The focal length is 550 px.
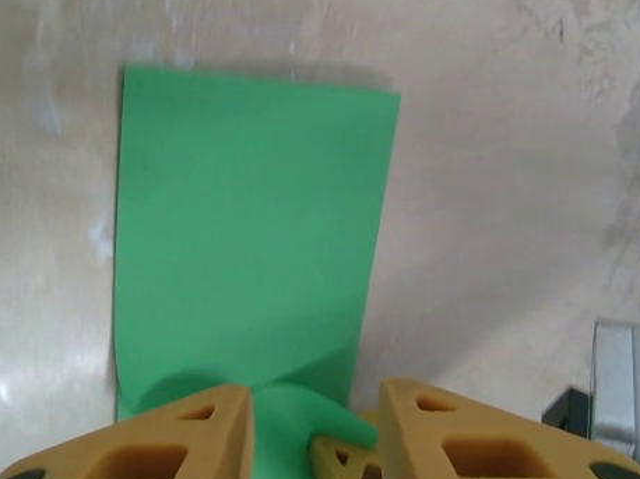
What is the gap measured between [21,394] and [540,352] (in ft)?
1.106

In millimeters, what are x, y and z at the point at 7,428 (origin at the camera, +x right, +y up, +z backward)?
(-72, -43, -125)

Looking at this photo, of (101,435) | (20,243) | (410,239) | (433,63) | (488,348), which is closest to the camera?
(101,435)

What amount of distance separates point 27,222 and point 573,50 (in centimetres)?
28.2

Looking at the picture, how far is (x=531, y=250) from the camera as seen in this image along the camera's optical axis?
0.319 m

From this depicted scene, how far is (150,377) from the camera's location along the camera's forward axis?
0.493 feet

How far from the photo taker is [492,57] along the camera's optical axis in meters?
0.231

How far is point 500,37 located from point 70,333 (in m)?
0.203

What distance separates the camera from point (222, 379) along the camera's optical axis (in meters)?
0.170

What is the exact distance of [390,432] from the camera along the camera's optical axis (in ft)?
0.279

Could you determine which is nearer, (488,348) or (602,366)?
(602,366)

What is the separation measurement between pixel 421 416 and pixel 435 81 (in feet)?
0.516

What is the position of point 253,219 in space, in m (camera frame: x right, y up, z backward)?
(-0.020, 0.006, -0.161)

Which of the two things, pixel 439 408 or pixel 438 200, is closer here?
pixel 439 408

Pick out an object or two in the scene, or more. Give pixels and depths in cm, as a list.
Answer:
- table (590,13): 29.0 cm

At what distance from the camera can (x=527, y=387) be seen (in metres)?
0.378

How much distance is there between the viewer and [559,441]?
0.071 meters

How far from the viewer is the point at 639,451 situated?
0.126 meters
